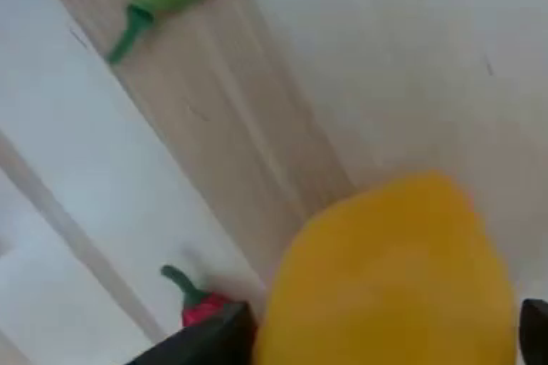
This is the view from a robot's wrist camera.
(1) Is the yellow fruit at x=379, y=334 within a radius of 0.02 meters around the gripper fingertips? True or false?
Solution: False
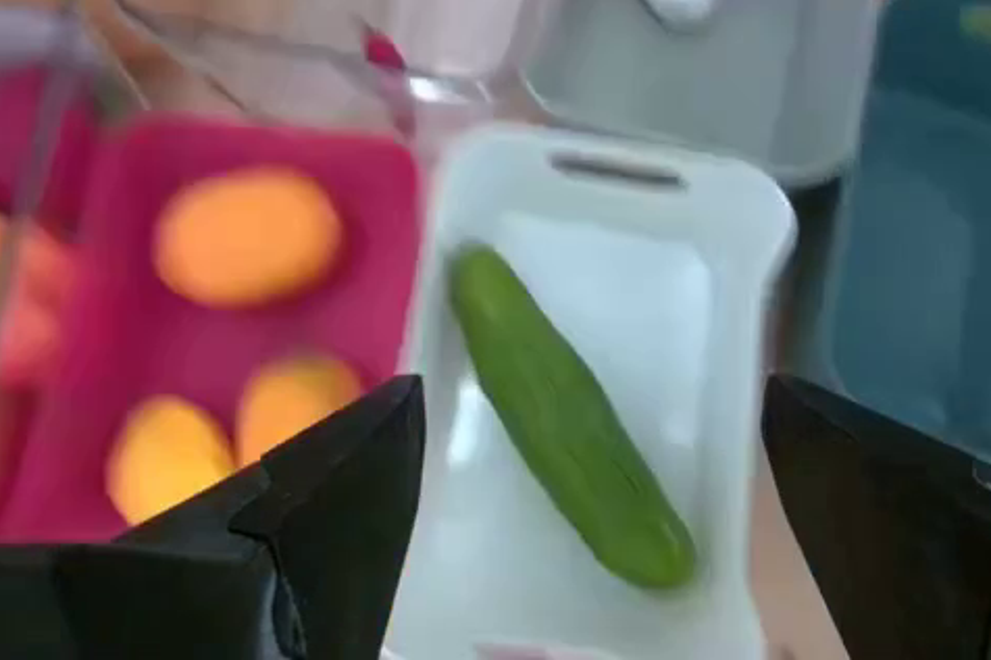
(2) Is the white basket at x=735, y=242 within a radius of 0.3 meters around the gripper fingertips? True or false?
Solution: True
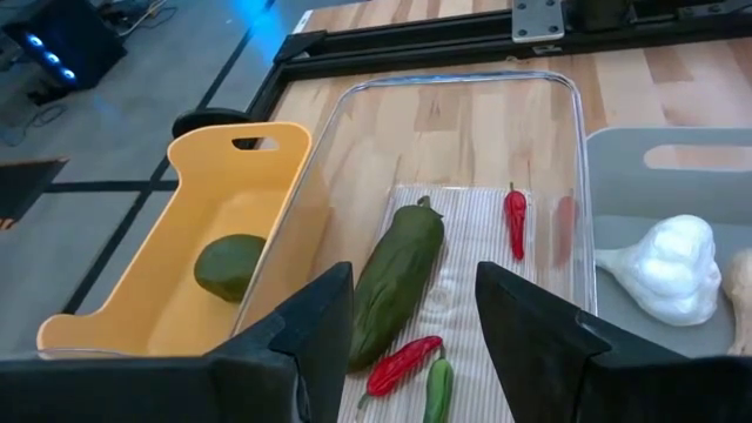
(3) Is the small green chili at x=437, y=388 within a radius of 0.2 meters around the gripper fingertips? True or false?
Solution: True
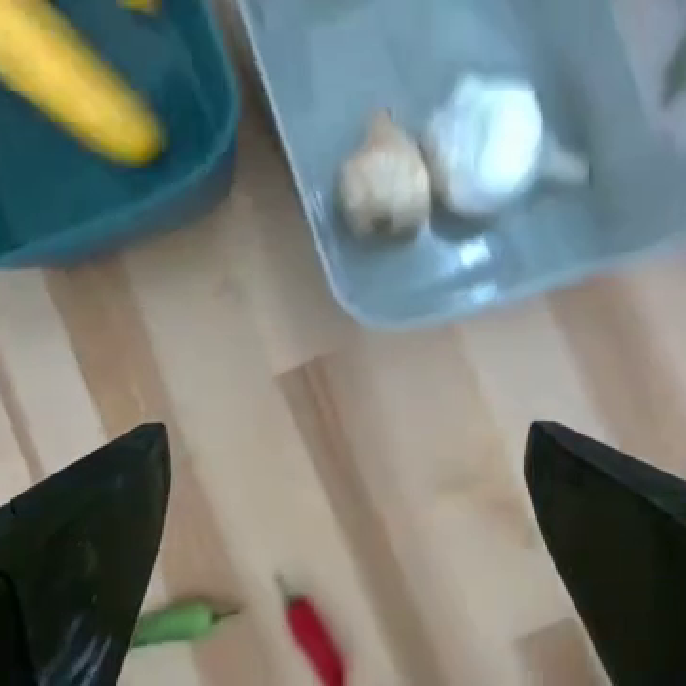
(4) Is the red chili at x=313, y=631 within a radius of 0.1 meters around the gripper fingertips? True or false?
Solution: False
